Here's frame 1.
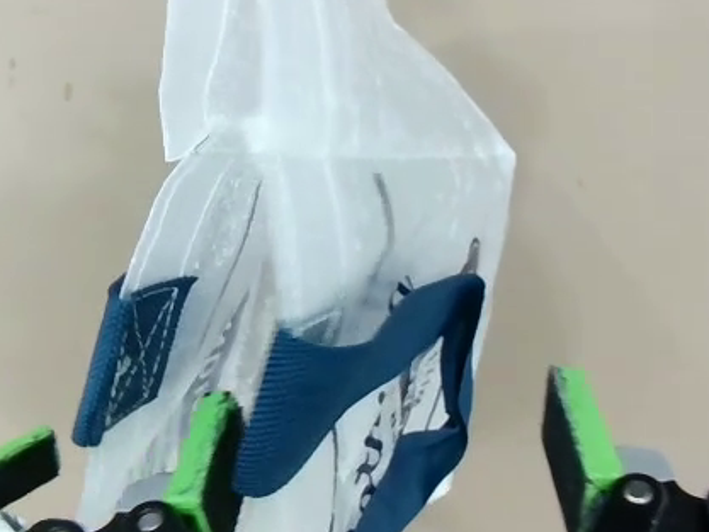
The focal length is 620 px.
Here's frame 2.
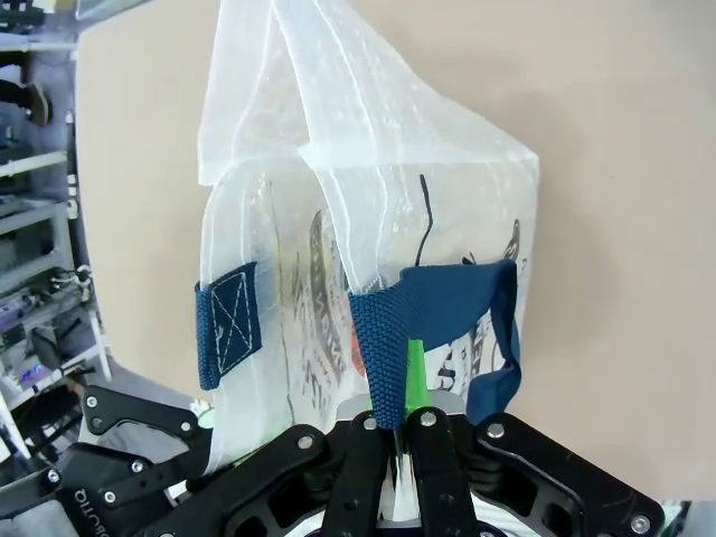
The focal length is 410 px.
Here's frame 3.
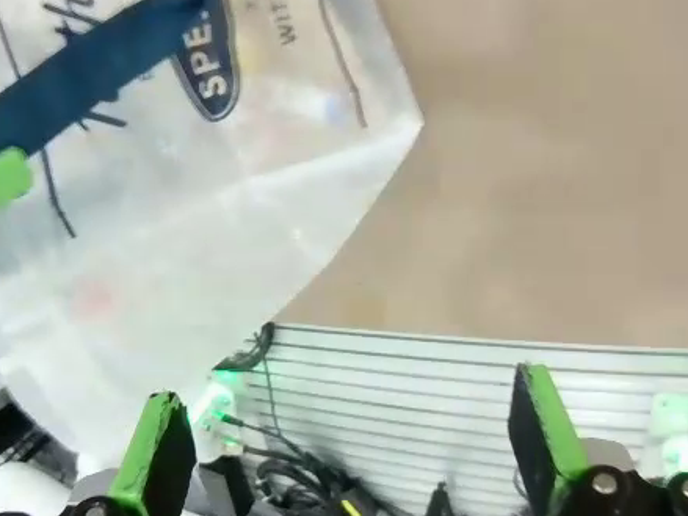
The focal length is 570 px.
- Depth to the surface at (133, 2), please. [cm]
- 25 cm
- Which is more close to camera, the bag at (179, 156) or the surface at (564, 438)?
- the surface at (564, 438)
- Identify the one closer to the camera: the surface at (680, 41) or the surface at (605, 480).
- the surface at (605, 480)
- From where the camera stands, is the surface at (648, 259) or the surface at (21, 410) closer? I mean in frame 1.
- the surface at (648, 259)
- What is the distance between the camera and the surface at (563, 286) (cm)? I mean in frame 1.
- 39 cm
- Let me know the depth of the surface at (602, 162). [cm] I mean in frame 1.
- 37 cm
